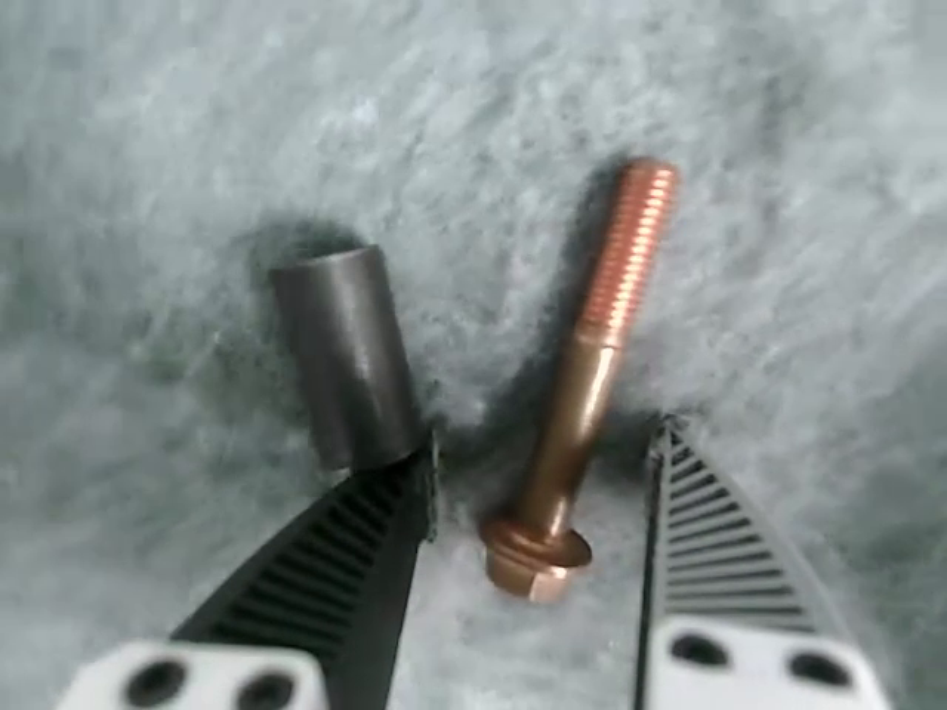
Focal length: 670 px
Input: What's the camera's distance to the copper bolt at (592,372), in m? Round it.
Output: 0.11 m
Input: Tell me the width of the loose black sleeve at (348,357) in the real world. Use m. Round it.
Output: 0.02 m
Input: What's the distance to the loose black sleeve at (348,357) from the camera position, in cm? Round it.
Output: 11 cm
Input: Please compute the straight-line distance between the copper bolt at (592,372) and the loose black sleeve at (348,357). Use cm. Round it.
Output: 4 cm
